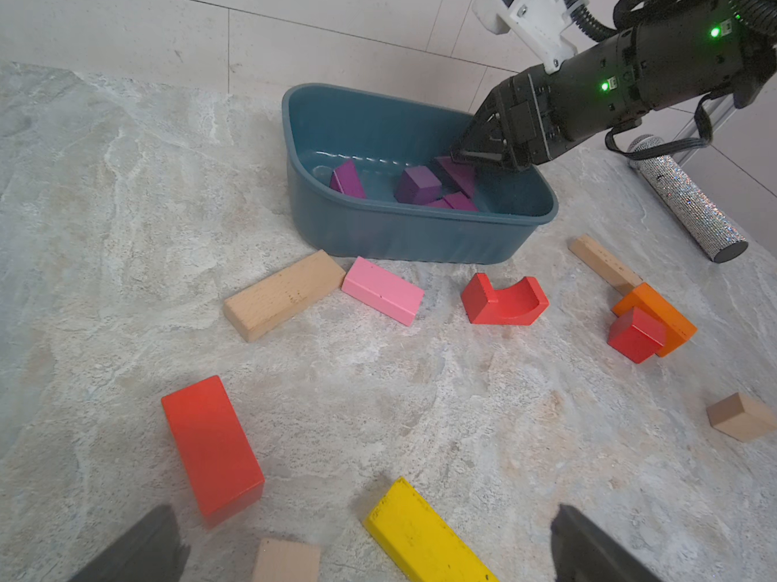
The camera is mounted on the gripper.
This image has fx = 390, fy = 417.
hand lateral shift for the storage bin at column 399, row 229 (cm): 2 right
